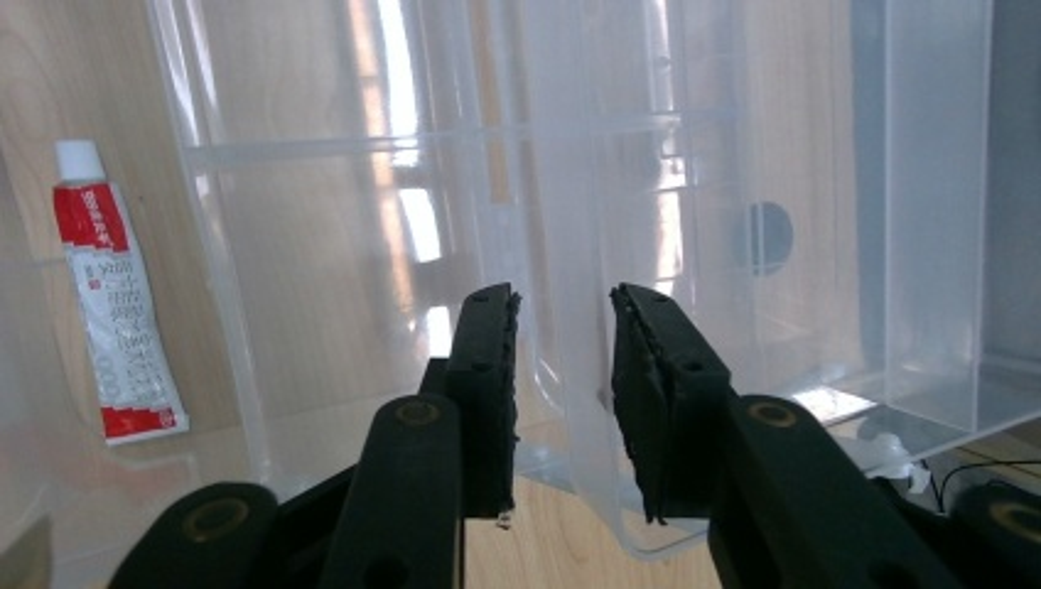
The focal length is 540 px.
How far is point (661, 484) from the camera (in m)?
0.08
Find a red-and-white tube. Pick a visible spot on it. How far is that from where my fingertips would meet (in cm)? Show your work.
Where the fingertips would meet: pixel (561, 325), depth ≈ 11.2 cm
Red-and-white tube: pixel (143, 411), depth ≈ 23.4 cm
Forward = object depth − fingertip depth = 23.4 − 11.2 = 12.2 cm
Right of the fingertips ≈ -17.5 cm
Down from the fingertips ≈ 4.5 cm
Straight-line distance = √(forward² + right² + down²) = √(12.2² + (-17.5)² + 4.5²) = 21.8 cm
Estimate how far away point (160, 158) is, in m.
0.24
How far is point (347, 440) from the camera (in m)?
0.28
